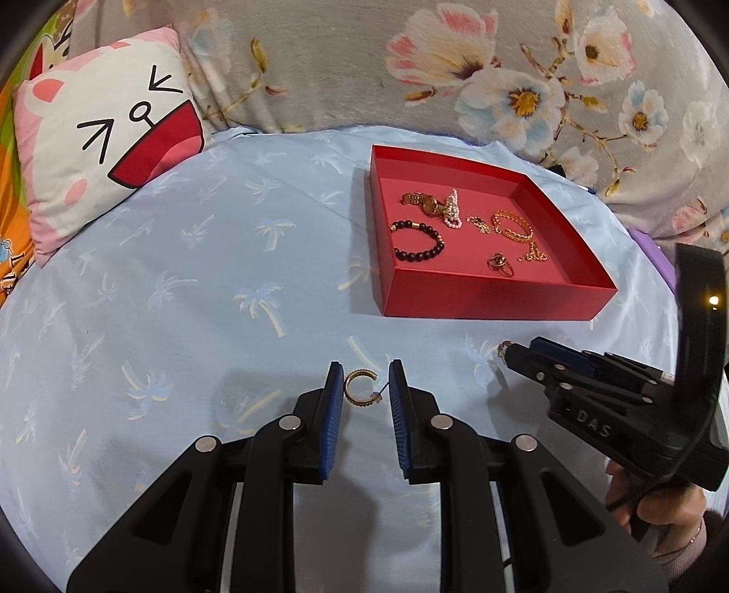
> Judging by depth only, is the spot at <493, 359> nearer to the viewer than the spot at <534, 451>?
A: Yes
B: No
B: No
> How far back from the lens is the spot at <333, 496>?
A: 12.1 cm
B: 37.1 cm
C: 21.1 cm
A: 12.1 cm
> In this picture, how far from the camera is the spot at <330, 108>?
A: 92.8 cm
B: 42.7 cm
B: 42.7 cm
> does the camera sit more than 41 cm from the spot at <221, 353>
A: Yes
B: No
B: No
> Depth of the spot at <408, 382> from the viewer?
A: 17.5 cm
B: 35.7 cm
A: 17.5 cm
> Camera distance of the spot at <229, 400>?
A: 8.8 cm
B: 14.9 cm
B: 14.9 cm
